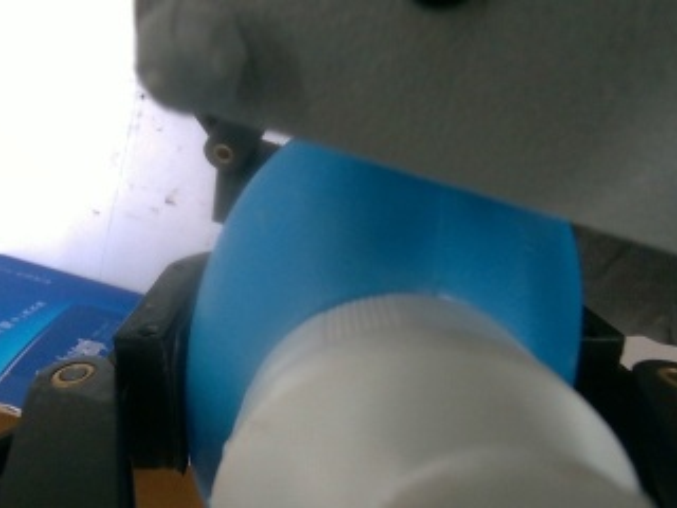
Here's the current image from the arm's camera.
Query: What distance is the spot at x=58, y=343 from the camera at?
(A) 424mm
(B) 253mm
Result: (B)
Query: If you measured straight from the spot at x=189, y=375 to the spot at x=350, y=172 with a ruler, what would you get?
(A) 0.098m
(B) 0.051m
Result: (B)
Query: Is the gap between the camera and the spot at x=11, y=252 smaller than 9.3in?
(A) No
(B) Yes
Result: (A)
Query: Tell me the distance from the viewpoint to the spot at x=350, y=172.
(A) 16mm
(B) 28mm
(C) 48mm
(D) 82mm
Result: (D)
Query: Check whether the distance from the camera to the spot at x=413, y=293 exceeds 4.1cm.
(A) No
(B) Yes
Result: (B)
